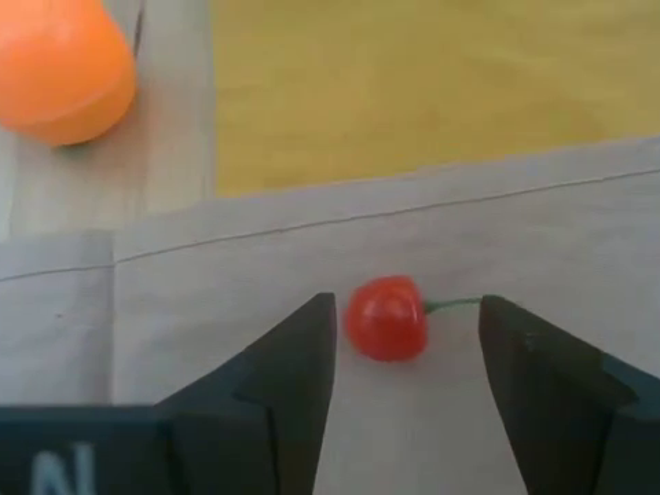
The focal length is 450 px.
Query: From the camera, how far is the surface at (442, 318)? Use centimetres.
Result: about 14.7 cm
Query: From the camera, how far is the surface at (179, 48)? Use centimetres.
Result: about 18.0 cm
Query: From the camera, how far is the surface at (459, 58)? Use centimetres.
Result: about 16.8 cm
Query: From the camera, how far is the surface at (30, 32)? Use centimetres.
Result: about 13.7 cm
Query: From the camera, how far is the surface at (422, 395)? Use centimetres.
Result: about 14.1 cm
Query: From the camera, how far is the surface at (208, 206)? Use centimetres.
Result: about 15.8 cm
